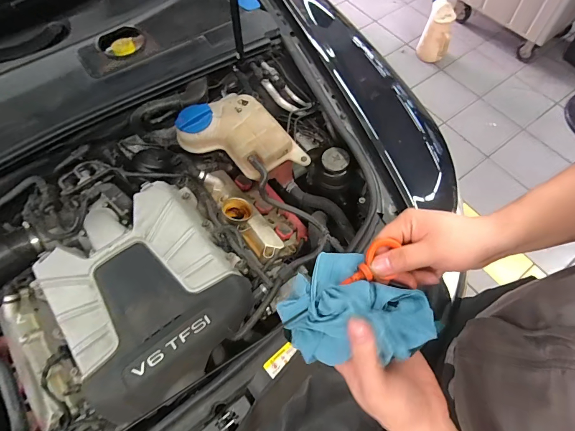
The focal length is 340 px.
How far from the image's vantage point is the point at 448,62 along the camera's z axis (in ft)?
7.025

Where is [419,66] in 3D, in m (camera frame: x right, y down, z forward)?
(0.873, -0.980, 2.127)

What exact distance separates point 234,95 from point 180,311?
20.98 inches

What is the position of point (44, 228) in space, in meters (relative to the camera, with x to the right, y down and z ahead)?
(-0.515, 0.027, 0.780)

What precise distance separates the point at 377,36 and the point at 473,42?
658mm

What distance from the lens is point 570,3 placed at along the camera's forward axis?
184.0 cm

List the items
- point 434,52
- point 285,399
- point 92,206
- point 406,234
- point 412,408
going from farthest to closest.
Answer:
point 434,52, point 92,206, point 285,399, point 406,234, point 412,408

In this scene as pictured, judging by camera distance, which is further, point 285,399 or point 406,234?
point 285,399

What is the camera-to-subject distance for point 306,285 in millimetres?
339

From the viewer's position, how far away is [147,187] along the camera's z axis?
2.578 feet

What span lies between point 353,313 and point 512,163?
6.166 ft

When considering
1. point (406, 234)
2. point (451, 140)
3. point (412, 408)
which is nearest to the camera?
point (412, 408)

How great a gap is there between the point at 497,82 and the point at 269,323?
2.137 m

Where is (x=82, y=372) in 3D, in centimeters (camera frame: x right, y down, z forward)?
(-36.8, 28.6, 65.3)

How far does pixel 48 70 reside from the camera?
2.862 ft

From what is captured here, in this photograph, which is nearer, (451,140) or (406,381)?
(406,381)

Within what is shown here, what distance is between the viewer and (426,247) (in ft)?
1.002

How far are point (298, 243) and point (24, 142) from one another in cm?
65.5

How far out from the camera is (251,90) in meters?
0.909

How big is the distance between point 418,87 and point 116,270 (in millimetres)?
1950

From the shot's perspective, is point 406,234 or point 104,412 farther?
point 104,412

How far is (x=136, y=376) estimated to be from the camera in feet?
2.021

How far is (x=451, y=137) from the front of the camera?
1.821 meters
